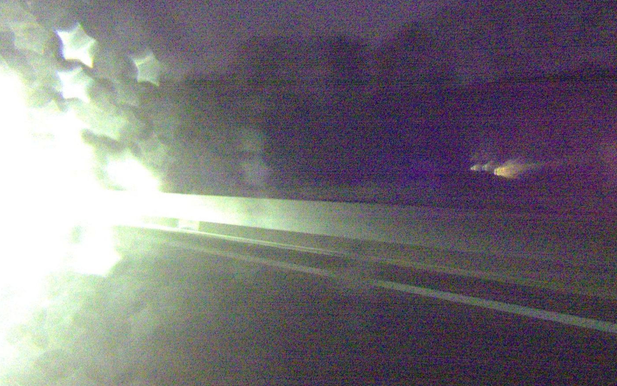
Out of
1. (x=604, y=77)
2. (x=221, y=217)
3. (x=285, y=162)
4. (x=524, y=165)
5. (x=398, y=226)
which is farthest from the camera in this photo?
(x=285, y=162)

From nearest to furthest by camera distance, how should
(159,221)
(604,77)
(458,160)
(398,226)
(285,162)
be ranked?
(398,226)
(159,221)
(458,160)
(604,77)
(285,162)

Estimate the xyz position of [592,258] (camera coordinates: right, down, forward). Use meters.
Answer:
(3.38, 0.75, 5.57)

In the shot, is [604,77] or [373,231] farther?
[604,77]

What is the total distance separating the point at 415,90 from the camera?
42981 mm

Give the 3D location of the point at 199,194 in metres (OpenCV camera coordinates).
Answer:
(-2.83, 0.03, 11.34)

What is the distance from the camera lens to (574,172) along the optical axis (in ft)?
93.2

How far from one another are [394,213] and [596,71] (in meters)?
37.7

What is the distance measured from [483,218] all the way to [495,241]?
0.33 m

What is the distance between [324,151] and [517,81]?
18197 millimetres

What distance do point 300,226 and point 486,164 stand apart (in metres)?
27.2

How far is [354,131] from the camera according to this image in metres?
41.6

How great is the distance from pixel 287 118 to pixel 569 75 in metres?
25.3

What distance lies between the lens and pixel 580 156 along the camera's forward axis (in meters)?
29.6

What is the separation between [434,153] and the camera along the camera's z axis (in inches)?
1342

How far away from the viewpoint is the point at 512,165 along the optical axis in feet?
99.8

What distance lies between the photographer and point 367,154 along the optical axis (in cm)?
3757

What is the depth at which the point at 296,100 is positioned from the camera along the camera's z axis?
52664 mm

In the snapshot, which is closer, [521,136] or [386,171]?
[521,136]

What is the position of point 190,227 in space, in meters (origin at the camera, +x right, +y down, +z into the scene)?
(-2.80, 0.79, 10.40)

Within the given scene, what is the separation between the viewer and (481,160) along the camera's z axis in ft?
109

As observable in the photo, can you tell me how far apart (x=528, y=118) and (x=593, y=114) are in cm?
349

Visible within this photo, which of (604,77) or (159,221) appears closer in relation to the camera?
(159,221)
